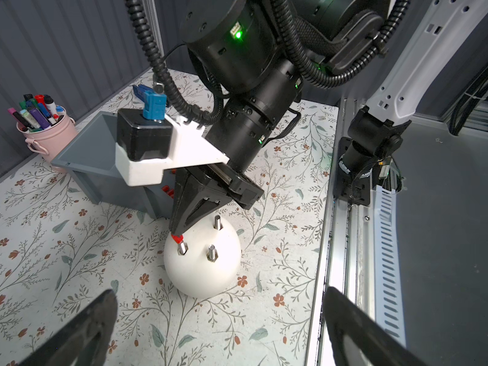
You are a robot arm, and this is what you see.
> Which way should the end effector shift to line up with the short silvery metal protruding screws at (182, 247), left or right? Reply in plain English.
From the hand's current position, the short silvery metal protruding screws at (182, 247) is to the left.
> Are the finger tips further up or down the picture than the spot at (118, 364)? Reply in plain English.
In the picture, the finger tips appear further up.
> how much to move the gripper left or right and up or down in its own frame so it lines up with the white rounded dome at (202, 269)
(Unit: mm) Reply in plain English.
To line the gripper up with the white rounded dome at (202, 269) in its own frame, it should move 18 millimetres to the left and 125 millimetres down.
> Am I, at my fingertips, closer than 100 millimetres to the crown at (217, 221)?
no
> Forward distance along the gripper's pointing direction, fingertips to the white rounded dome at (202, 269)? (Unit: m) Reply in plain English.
In the pointing direction, the distance still to close between the jaws and the white rounded dome at (202, 269) is 0.13 metres.
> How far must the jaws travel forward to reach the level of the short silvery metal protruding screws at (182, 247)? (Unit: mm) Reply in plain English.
Depth-wise, along the approach, the short silvery metal protruding screws at (182, 247) lies in front of the fingers by 138 millimetres.
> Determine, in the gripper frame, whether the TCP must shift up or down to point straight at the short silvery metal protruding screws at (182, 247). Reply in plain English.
To aim directly at the short silvery metal protruding screws at (182, 247), the end effector must shift, in its own frame, down.
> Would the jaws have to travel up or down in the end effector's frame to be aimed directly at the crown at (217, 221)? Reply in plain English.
In the gripper's own frame, the vertical direction toward the crown at (217, 221) is down.
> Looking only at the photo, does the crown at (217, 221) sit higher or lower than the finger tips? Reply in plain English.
In the photo, the crown at (217, 221) appears higher than the finger tips.
